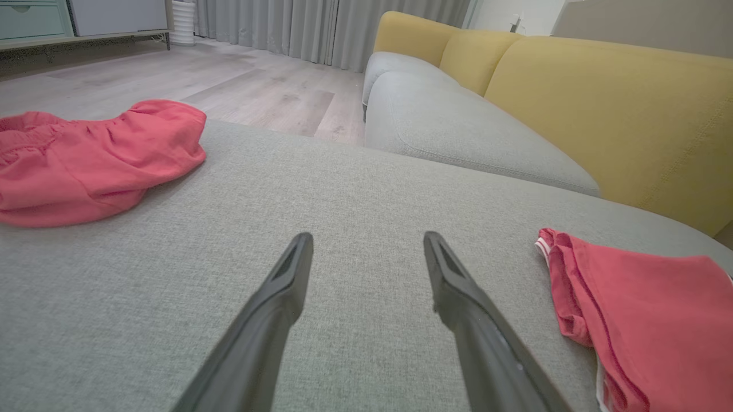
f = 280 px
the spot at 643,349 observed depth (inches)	6.9
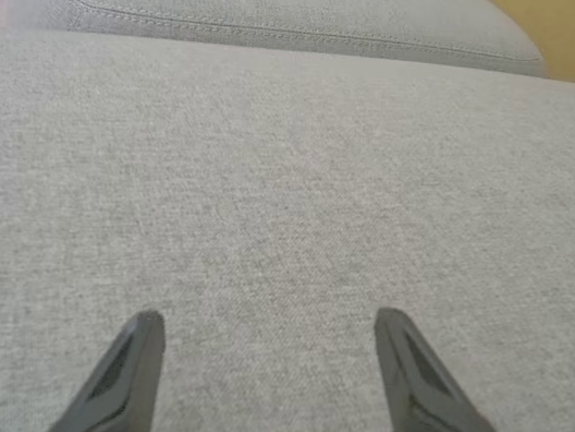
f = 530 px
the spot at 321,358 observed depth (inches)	4.9
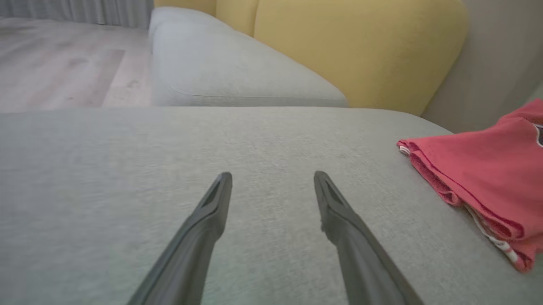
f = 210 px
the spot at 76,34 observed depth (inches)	76.9
